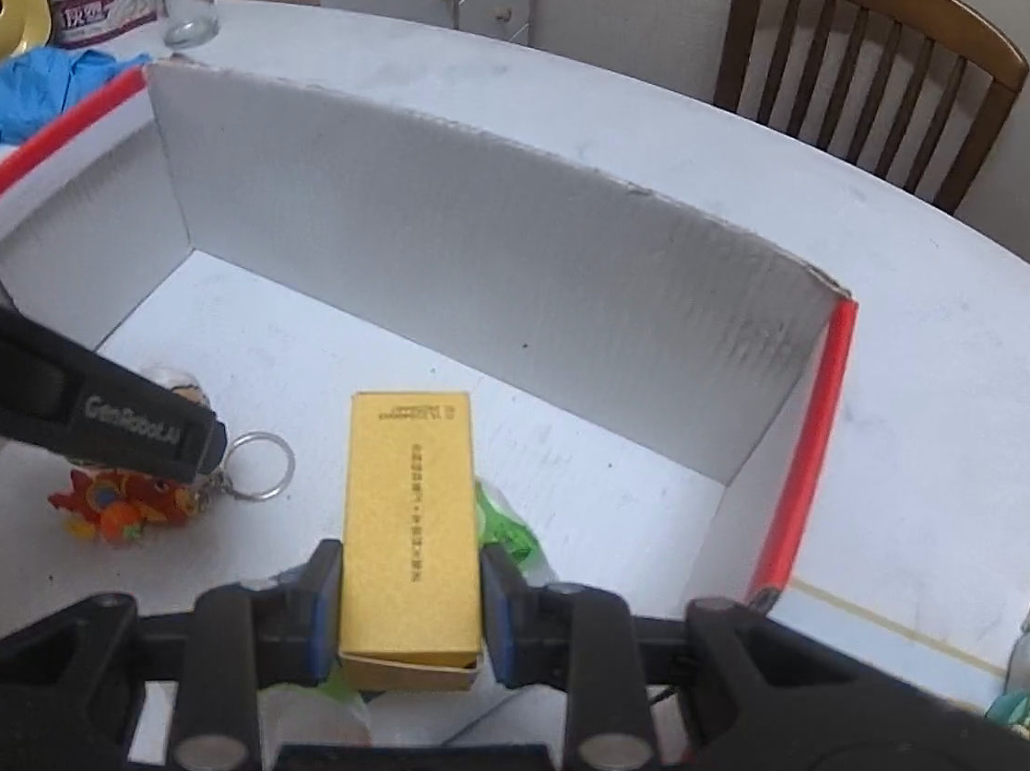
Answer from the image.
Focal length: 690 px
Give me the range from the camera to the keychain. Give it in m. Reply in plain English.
Maybe 0.234 meters.
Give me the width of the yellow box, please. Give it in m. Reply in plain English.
About 0.027 meters.
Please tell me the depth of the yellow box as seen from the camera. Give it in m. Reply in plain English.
About 0.133 meters from the camera.
